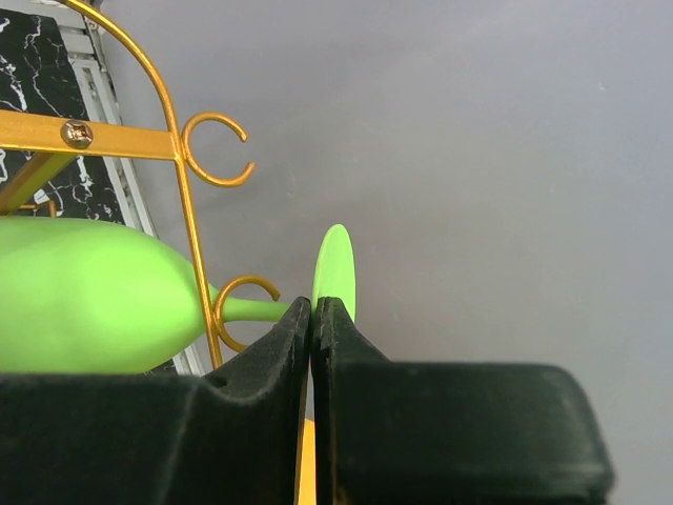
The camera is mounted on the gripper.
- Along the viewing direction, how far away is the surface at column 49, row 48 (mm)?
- 441 mm
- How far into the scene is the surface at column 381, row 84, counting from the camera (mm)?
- 283 mm
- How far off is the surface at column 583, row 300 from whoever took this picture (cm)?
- 23.1 cm
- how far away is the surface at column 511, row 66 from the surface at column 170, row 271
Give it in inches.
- 8.3 in
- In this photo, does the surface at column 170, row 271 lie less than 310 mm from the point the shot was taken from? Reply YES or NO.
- YES
